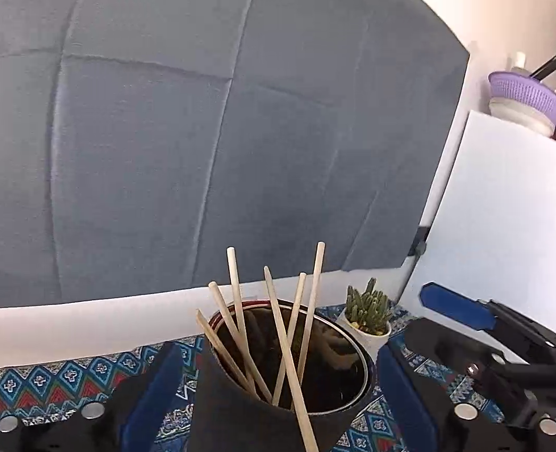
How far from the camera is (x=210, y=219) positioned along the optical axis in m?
0.437

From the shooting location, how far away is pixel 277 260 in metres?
0.550

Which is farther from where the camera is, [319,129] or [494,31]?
[494,31]

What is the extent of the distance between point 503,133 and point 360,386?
0.785 meters

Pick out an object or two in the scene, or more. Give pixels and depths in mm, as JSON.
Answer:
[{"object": "black cup", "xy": [247, 444], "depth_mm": 144}]

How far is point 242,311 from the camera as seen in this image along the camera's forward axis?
0.664 ft

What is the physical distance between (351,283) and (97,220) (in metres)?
0.557

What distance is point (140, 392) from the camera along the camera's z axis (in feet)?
0.255

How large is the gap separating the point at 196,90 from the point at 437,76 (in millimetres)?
534

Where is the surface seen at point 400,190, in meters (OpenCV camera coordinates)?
(0.269, -0.084, 0.672)

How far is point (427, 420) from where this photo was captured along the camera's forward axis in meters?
0.066

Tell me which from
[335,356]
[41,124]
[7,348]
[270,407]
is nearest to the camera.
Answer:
[270,407]

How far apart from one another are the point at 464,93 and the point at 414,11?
1.022 ft

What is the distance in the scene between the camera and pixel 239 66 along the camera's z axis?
1.203 ft

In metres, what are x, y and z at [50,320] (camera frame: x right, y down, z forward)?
(-0.313, 0.120, 0.345)

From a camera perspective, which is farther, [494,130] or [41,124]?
[494,130]

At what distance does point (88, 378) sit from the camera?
0.266 metres

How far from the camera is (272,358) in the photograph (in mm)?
222
